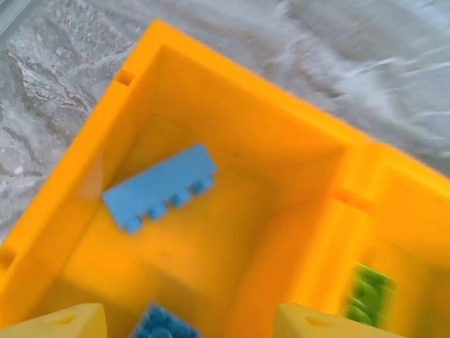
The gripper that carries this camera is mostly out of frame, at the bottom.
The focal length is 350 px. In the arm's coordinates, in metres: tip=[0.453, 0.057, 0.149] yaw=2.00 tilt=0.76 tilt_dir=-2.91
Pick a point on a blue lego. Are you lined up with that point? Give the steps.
Blue lego: at (185, 173)
Where the gripper would land if lowered straight down: (154, 309)
Error right in the image ~ 0.013 m
Error up in the image ~ 0.072 m
Image right, in the arm's axes = (cos(yaw), sin(yaw)) = (cos(2.00), sin(2.00)) = (-0.416, 0.909)
Image up, in the arm's axes = (-sin(yaw), cos(yaw)) = (-0.909, -0.416)
Move = error right * image right + error up * image up = 0.013 * (-0.416, 0.909) + 0.072 * (-0.909, -0.416) = (-0.071, -0.018) m
Target = tip + move = (0.453, 0.057) + (-0.071, -0.018) = (0.382, 0.039) m
Distance to move = sqrt((-0.071)**2 + (-0.018)**2) = 0.073 m
Lined up (within 0.02 m)? 0.073 >= 0.02, so no
